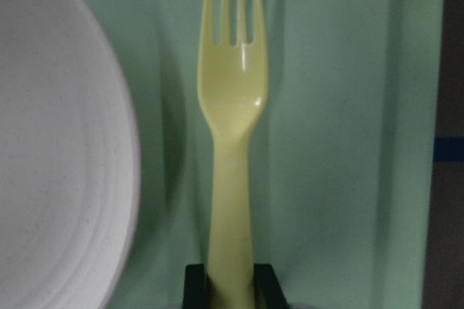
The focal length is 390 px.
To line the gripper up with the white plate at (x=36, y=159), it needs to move 8 cm to the left.
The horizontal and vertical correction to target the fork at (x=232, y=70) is 0 cm to the right and 9 cm up.
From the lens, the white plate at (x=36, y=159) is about 16 cm away.
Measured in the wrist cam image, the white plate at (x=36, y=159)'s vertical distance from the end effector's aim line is 5 cm up.
